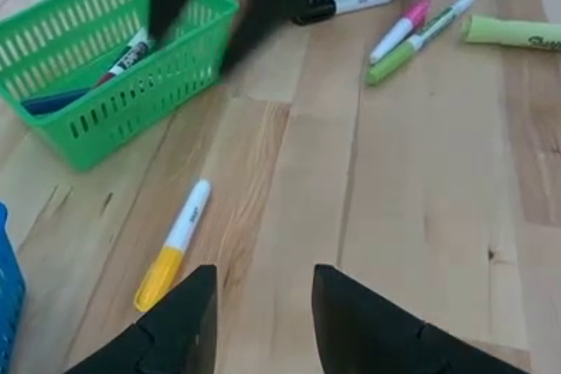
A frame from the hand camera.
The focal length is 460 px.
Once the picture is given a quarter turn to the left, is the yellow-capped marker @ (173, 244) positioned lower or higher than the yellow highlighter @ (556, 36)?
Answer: Lower.
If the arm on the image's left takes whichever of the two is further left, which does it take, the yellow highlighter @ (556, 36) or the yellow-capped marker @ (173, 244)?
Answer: The yellow-capped marker.
